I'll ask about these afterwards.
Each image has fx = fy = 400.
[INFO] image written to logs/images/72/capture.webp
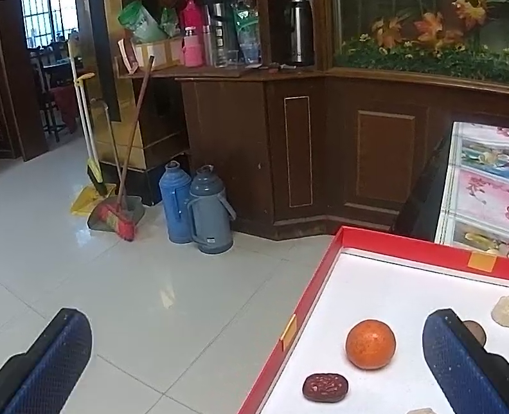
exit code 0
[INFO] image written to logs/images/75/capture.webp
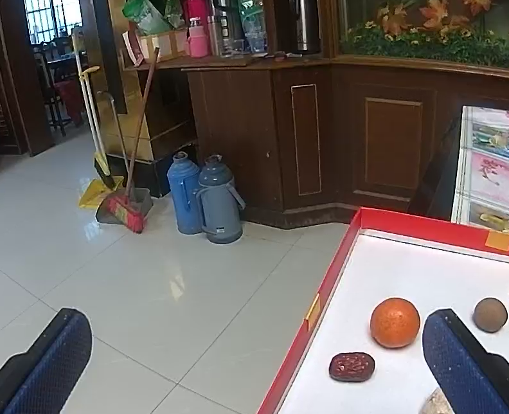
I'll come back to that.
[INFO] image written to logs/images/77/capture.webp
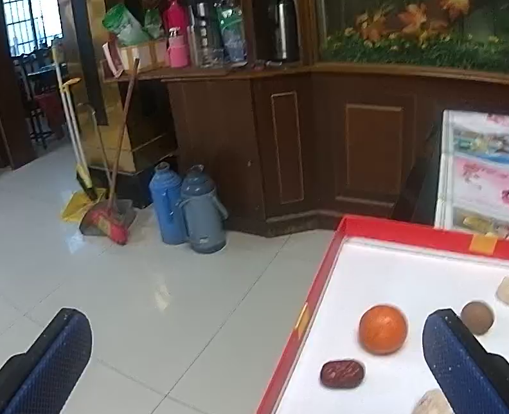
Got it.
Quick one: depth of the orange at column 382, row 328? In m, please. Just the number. 0.23
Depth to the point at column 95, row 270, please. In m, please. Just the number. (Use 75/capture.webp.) 1.64
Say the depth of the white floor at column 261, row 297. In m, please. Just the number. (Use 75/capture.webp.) 1.42
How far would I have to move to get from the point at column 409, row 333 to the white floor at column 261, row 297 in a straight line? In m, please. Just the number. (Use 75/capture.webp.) 1.22
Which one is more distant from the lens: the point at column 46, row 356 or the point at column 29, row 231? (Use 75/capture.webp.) point at column 29, row 231
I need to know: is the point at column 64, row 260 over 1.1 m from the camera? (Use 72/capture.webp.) yes
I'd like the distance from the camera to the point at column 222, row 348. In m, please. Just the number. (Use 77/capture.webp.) 1.24
